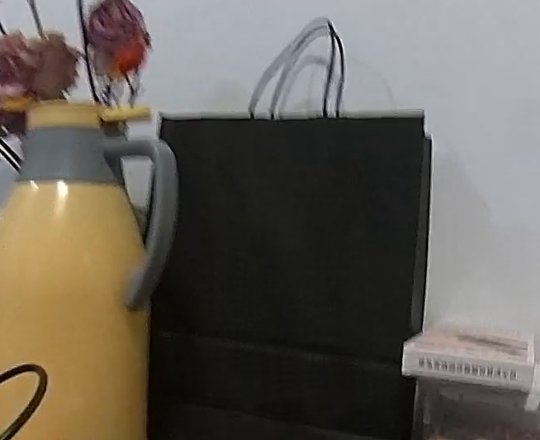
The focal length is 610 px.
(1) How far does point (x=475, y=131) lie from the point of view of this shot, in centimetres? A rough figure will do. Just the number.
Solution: 57
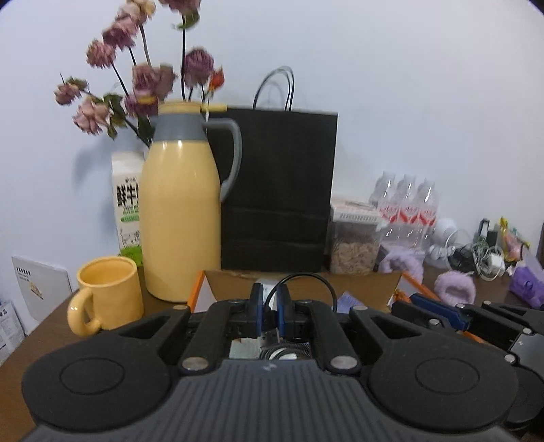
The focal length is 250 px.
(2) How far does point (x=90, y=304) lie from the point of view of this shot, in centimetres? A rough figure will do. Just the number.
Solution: 26
